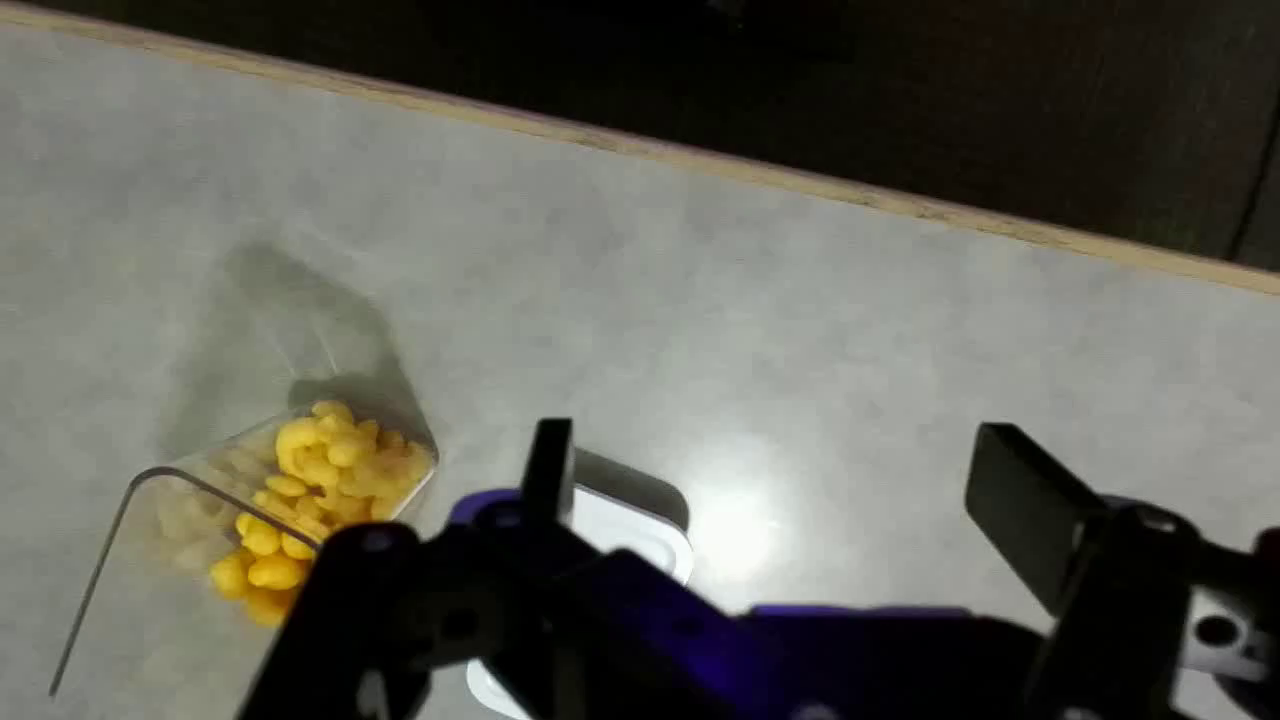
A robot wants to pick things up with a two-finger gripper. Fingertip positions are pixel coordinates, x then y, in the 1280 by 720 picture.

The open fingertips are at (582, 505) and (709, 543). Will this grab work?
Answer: Yes

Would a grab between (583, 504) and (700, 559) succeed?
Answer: Yes

